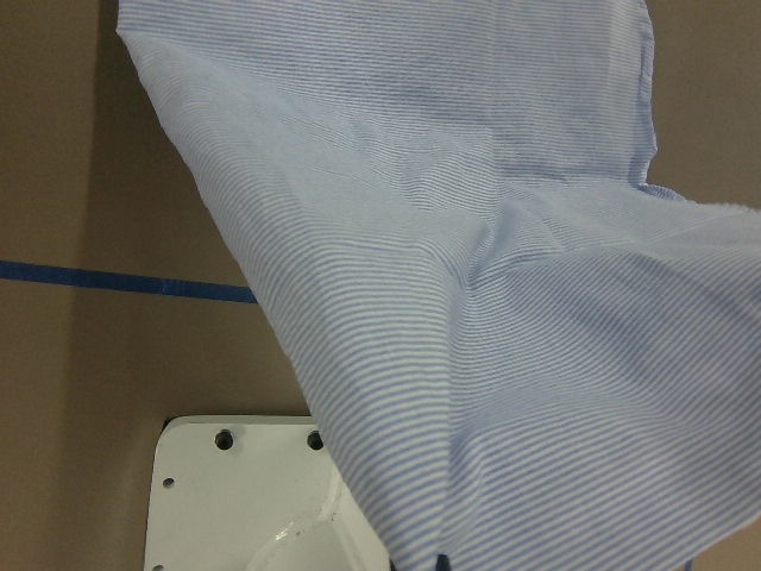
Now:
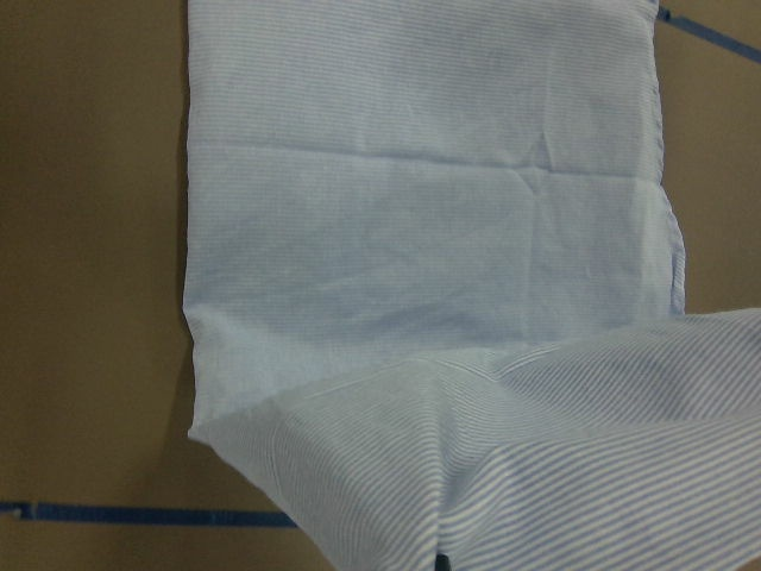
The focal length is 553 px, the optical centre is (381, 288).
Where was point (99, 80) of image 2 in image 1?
out of view
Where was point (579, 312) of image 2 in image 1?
[544, 98]
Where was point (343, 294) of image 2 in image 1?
[295, 52]
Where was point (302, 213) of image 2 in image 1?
out of view
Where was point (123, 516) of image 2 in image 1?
[70, 278]
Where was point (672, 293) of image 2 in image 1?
[639, 84]
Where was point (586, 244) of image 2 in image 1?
[553, 23]
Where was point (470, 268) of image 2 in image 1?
[431, 37]
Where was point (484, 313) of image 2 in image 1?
[446, 89]
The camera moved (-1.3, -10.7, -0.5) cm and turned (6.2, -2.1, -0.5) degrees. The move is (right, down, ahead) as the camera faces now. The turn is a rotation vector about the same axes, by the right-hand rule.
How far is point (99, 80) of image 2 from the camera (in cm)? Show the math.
Match in image 1: out of view, so can't triangulate
Depth ~ 30.2 cm
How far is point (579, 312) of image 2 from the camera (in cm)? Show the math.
Match in image 1: (544, 98)
Lens distortion: small
Without the rotation = (544, 98) rotated by (-6.2, 2.1, 0.5) degrees = (562, 162)
Disparity in y = 162 - 312 = -150 px
Pixels from centre = 162 - 288 = -126 px
Depth = (focal length * move down - pixels from centre * move ahead) / disparity = (553 * (-10.7) - (-126) * (-0.5)) / (-150) = (-5917.1 - 63) / (-150) = -5980.1 / (-150) = 39.9 cm
